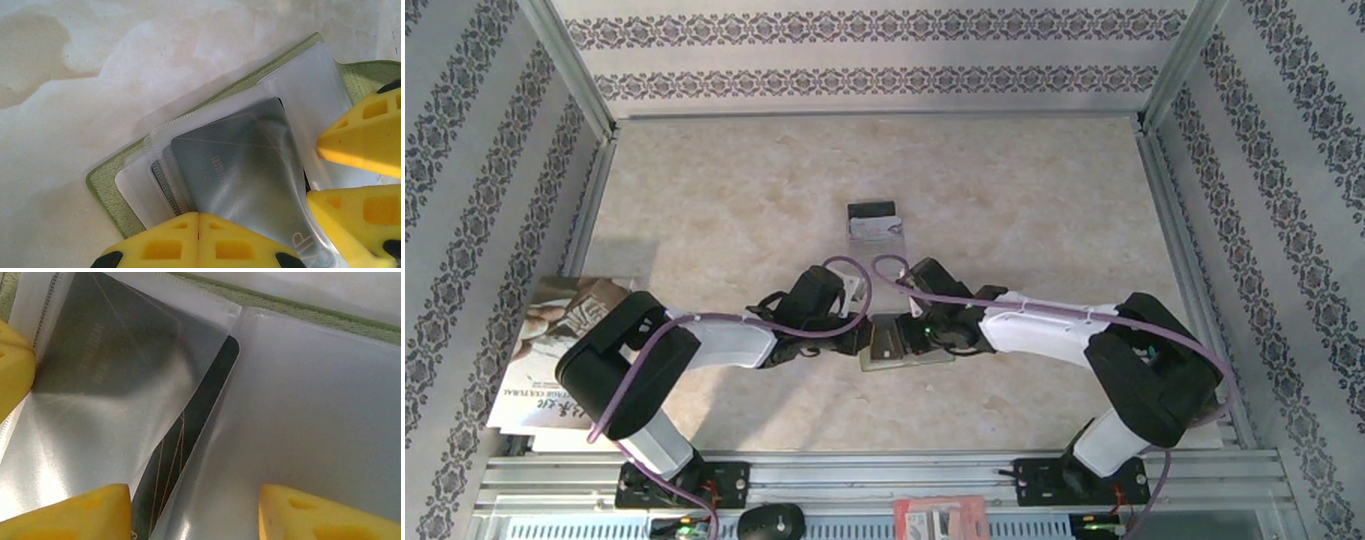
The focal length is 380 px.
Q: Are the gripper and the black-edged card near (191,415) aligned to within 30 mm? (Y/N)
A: Y
